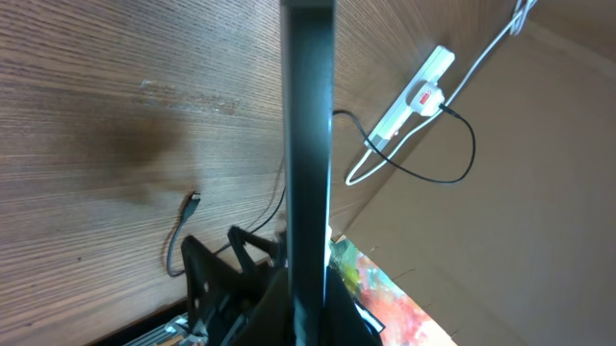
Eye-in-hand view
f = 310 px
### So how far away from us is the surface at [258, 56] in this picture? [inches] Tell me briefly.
The range from the camera to the surface at [258, 56] is 9.8 in.

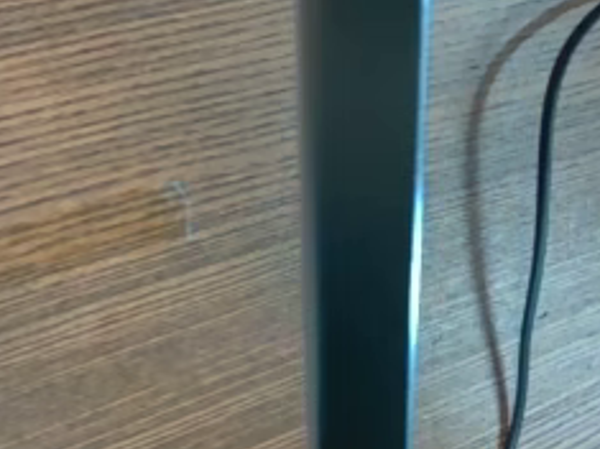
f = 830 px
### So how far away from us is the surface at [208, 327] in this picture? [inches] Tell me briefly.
The range from the camera to the surface at [208, 327] is 9.3 in.

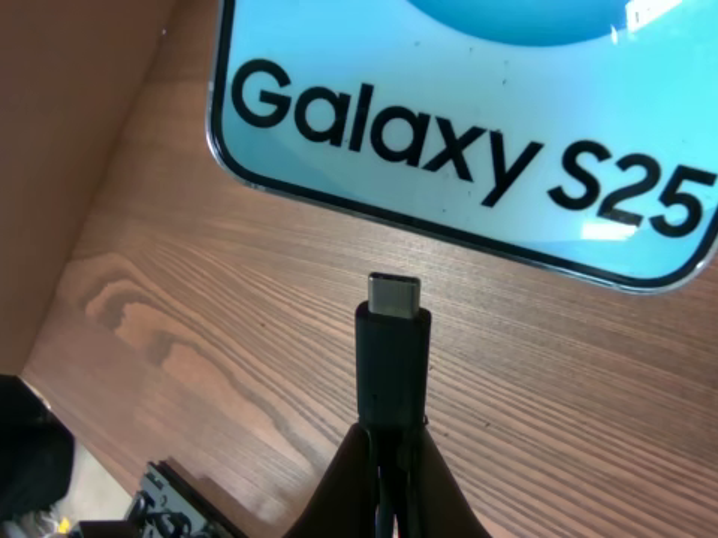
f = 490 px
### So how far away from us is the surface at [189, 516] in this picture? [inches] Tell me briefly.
The range from the camera to the surface at [189, 516] is 18.1 in.

